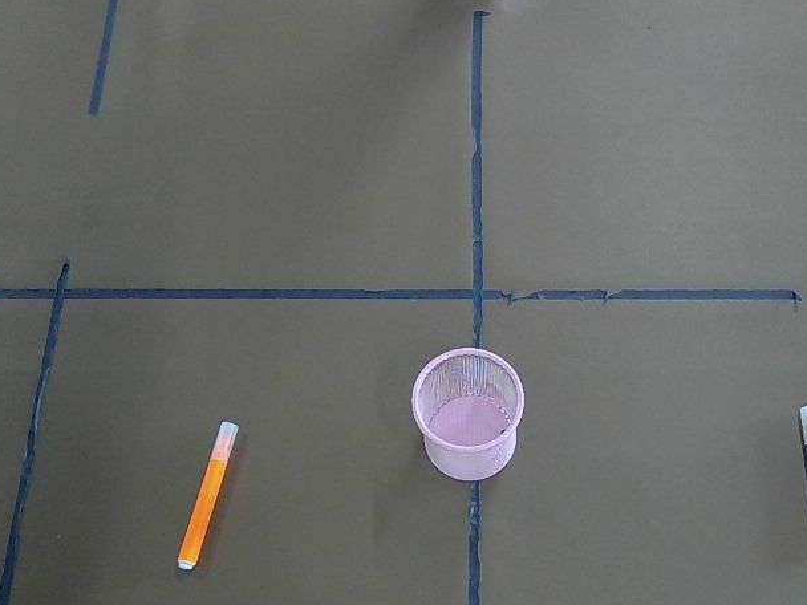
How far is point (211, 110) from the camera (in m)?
0.974
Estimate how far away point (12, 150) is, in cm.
95.0
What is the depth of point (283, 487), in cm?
82.8
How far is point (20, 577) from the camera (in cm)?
79.6
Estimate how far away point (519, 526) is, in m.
0.820
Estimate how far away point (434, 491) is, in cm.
82.7
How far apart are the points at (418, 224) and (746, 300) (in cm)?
33.1
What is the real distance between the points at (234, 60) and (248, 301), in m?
0.290
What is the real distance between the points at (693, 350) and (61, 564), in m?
0.598
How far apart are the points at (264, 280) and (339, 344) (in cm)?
10.0
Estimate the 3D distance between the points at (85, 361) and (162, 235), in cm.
14.9
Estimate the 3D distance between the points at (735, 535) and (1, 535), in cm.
64.6
